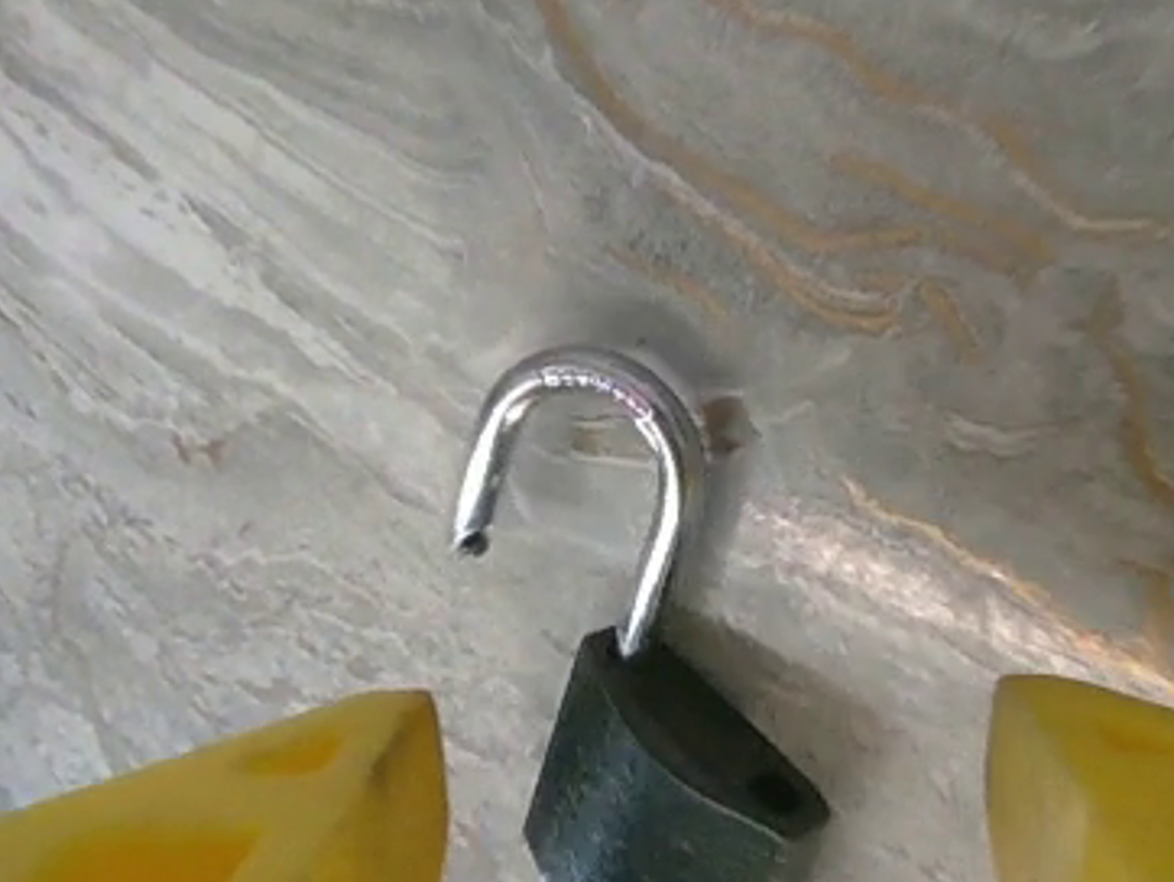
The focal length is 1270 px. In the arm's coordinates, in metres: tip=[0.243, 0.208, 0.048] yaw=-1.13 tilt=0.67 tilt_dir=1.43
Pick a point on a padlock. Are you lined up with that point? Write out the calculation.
Padlock: pixel (669, 792)
Going straight down, the gripper lands at: (911, 607)
Error right in the image ≈ -0.020 m
Error up in the image ≈ -0.019 m
Image right, in the arm's axes = (cos(yaw), sin(yaw)) = (cos(-1.13), sin(-1.13)) = (0.427, -0.904)
Image up, in the arm's axes = (-sin(yaw), cos(yaw)) = (0.904, 0.427)
Move = error right × image right + error up × image up = -0.020 × (0.427, -0.904) + (-0.019) × (0.904, 0.427) = (-0.026, 0.010) m
Goal = tip + move = (0.243, 0.208) + (-0.026, 0.010) = (0.217, 0.218) m
Distance to move = √((-0.026)² + 0.010²) = 0.028 m
Lined up (within 0.02 m)? 0.028 ≥ 0.02, so no
